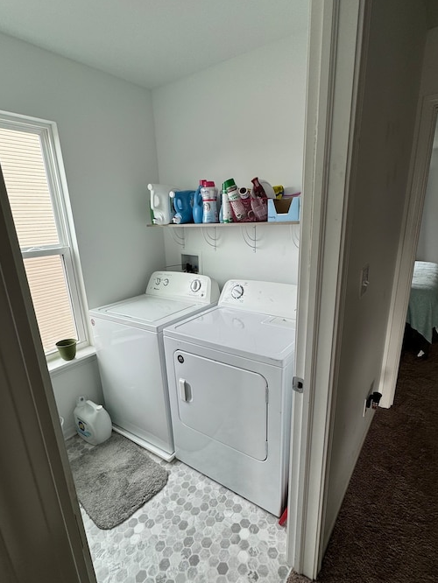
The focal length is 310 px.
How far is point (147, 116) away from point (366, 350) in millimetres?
2327

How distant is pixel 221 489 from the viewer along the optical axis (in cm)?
176

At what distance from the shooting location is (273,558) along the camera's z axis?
4.54 feet

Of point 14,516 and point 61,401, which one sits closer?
point 14,516

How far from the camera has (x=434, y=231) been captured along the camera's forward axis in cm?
550

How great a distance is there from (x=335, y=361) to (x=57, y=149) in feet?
6.88

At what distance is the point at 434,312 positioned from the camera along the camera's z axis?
301cm

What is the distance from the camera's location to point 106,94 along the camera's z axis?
2.20m

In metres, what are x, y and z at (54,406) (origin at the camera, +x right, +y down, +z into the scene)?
(-0.20, 0.14, 0.37)

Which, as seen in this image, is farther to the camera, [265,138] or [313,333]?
[265,138]

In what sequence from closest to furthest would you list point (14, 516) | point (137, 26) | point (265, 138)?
1. point (14, 516)
2. point (137, 26)
3. point (265, 138)

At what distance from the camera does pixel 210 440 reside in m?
1.71

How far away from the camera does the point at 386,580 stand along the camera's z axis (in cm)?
126

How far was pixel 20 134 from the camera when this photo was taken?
1934 millimetres

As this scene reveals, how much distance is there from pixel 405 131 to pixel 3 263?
6.37 ft

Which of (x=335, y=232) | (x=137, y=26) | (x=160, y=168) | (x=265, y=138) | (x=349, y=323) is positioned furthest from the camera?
(x=160, y=168)

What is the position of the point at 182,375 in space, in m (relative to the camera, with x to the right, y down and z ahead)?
(-0.21, 0.48, 1.73)

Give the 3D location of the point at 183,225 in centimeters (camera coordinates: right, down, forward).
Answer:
(-25, -46, 219)

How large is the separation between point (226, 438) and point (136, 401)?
0.76m

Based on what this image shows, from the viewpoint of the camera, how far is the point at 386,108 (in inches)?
46.8

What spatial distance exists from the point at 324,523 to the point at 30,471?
1375mm

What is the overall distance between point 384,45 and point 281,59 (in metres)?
1.02

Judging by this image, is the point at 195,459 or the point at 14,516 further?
the point at 195,459
